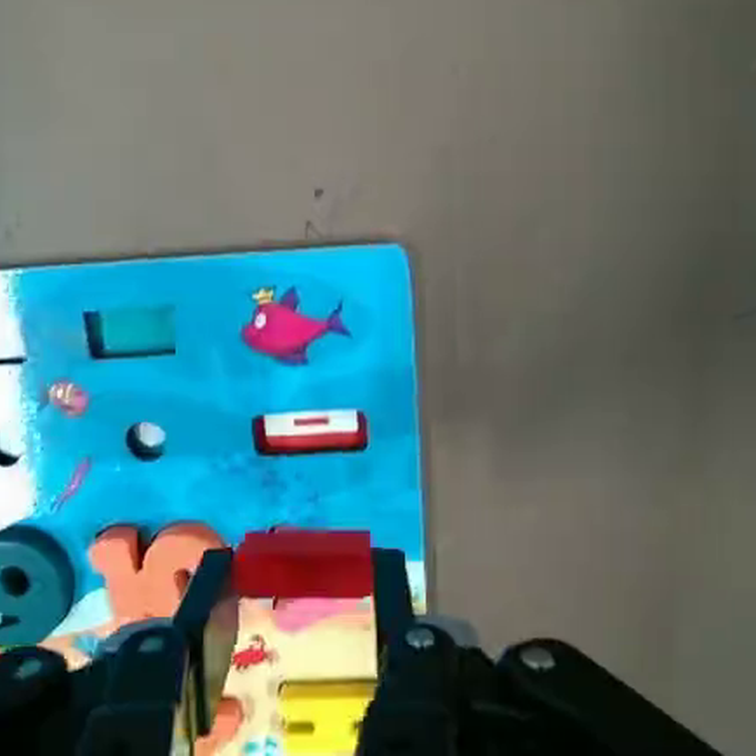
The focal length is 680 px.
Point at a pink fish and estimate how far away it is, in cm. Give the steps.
Location: (294, 327)
Endpoints: (280, 297), (306, 354)
Size in the image = √((306 - 280)² + (354 - 297)²) = 63 px
Real size ≈ 1.8 cm
Distance = focal length × real size / size in the image = 680 × 1.8 / 63 = 19.4 cm
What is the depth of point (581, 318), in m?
0.190
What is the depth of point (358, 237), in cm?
18.7
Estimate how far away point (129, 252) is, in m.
0.190
